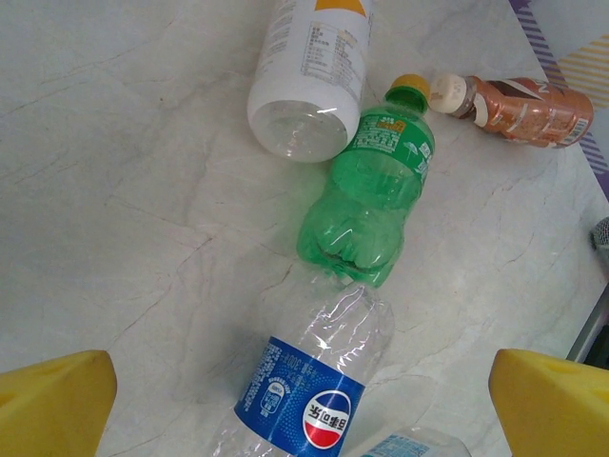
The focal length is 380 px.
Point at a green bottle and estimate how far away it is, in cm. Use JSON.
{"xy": [366, 201], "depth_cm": 21.5}
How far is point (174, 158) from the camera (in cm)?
21.9
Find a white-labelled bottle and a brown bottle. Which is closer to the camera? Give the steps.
White-labelled bottle: pixel (309, 67), depth ≈ 19.4 cm
Brown bottle: pixel (528, 109), depth ≈ 33.0 cm
Comparison: 19.4 < 33.0
Closer: white-labelled bottle
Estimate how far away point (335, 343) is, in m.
0.180
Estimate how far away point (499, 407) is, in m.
0.091
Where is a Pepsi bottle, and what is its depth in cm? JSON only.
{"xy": [304, 400], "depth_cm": 16.9}
